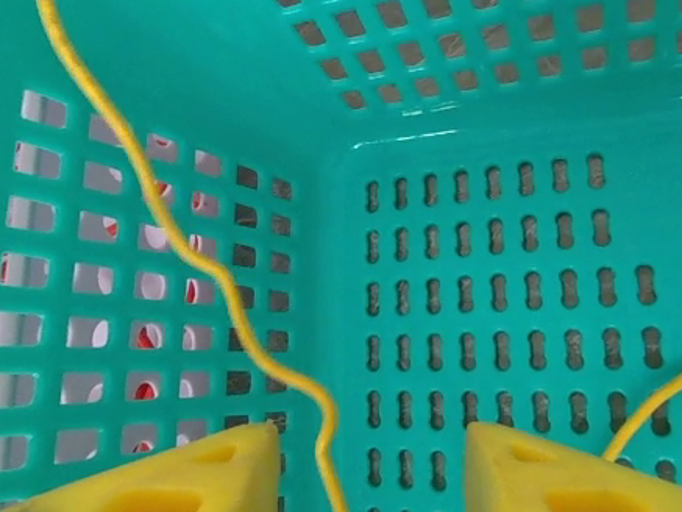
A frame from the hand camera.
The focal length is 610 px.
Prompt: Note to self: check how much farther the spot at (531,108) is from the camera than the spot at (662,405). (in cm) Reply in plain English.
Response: The spot at (531,108) is farther by 2.7 centimeters.

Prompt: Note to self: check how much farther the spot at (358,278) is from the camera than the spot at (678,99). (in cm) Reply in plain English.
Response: The spot at (358,278) is farther by 3.6 centimeters.

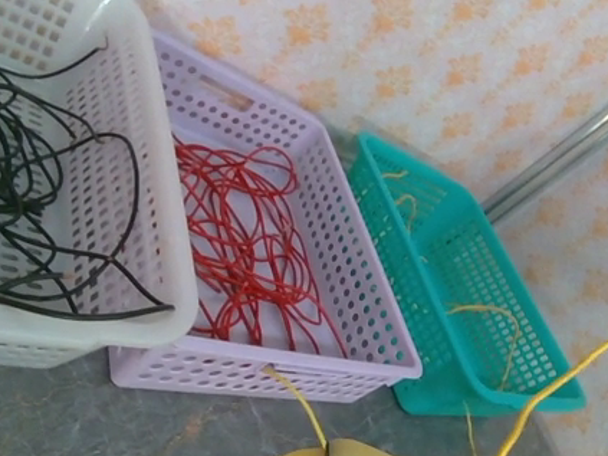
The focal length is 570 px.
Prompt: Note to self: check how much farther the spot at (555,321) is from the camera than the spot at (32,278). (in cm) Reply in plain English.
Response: The spot at (555,321) is farther by 48.3 centimeters.

